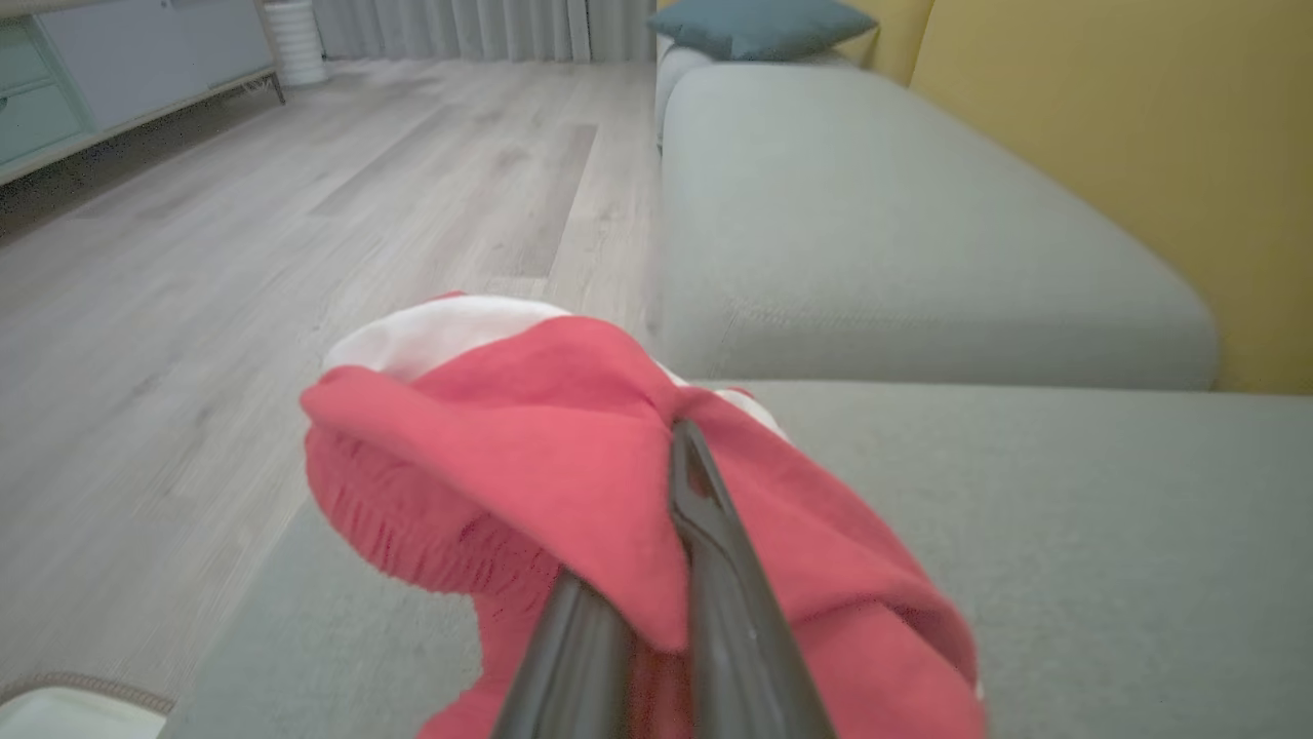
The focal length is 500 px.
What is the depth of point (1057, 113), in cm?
76.2
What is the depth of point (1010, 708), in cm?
18.2
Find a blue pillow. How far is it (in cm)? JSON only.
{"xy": [735, 29], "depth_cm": 125.5}
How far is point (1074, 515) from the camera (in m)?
0.249
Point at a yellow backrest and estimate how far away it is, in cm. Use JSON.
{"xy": [1146, 93], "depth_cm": 61.3}
